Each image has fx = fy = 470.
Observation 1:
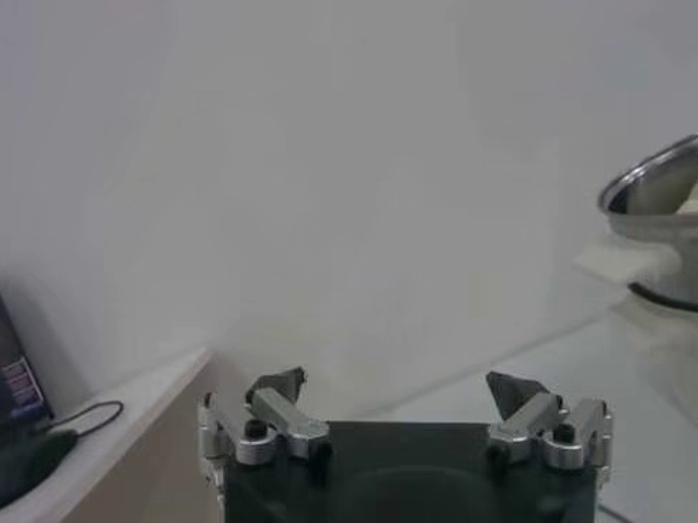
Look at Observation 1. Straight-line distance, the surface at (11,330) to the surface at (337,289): 47.6 cm.
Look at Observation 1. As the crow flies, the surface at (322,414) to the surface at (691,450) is 48.2 cm.
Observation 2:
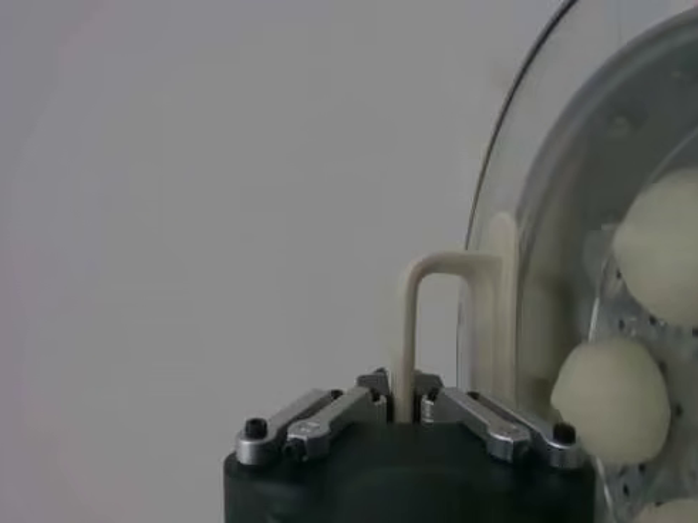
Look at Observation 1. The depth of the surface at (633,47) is 55.8 cm.
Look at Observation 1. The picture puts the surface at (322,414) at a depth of 71.9 cm.
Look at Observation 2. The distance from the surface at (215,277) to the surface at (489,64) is 35.6 cm.
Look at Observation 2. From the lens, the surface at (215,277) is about 45.1 cm away.
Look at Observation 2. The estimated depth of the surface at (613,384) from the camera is 24.9 cm.
